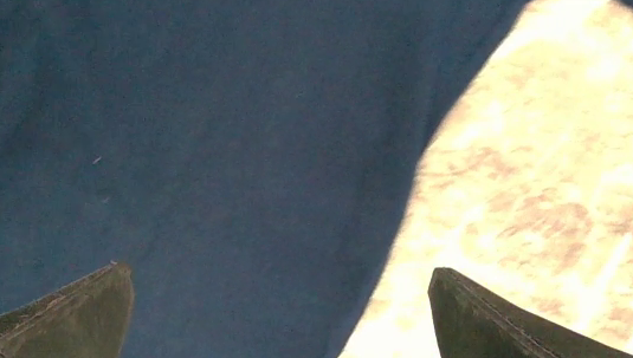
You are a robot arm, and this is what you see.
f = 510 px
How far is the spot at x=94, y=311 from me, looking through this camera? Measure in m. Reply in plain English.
Along the camera's viewing axis, the spot at x=94, y=311 is 0.12 meters out.
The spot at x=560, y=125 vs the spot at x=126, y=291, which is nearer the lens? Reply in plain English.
Between the spot at x=560, y=125 and the spot at x=126, y=291, the one more in the foreground is the spot at x=126, y=291.
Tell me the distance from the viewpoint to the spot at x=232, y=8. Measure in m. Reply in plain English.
Measured from the camera, the spot at x=232, y=8 is 0.24 meters away.
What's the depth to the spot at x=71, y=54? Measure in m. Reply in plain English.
The photo places the spot at x=71, y=54 at a depth of 0.24 meters.
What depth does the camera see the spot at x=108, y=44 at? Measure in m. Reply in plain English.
The distance from the camera to the spot at x=108, y=44 is 0.24 meters.
